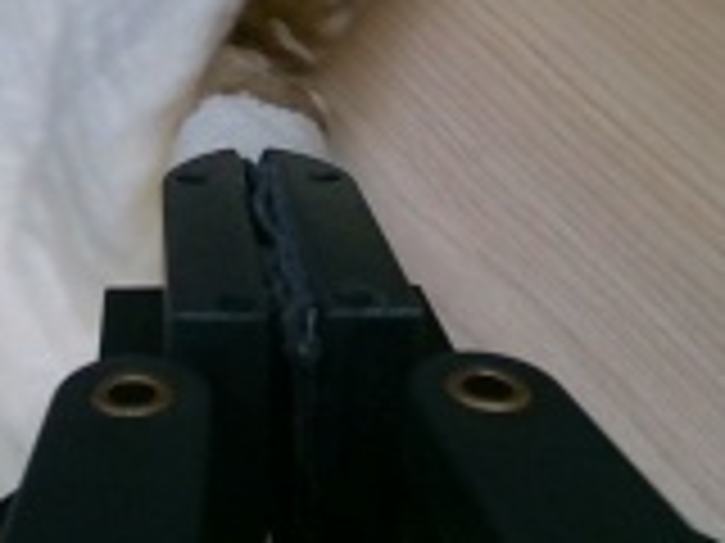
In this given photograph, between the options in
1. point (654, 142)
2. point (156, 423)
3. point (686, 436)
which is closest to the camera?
point (156, 423)

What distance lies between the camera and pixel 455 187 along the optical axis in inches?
7.49

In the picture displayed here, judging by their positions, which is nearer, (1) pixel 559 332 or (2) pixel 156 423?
(2) pixel 156 423

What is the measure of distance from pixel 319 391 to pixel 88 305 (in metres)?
0.105

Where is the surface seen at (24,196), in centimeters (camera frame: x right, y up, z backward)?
(-6.5, 1.4, -18.2)

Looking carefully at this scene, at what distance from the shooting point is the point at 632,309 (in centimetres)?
18.1

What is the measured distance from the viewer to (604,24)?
0.691 ft

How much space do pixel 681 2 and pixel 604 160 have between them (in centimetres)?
4.4

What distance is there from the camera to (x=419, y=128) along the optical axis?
196 millimetres

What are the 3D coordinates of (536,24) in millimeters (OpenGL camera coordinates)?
(35, 51, -209)

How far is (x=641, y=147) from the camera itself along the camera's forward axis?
197mm

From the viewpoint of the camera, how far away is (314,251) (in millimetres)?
84

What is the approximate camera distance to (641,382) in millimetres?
175

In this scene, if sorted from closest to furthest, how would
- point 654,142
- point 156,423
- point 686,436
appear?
point 156,423
point 686,436
point 654,142

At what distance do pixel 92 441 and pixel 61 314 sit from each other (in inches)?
4.51

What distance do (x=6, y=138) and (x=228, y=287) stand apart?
0.128m

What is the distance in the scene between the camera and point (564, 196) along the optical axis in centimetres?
19.1

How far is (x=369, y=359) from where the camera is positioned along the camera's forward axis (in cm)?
7.7

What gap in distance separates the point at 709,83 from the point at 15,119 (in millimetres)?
137

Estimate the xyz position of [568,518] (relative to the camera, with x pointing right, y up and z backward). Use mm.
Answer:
(11, -14, -62)

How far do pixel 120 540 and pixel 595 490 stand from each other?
0.094 feet
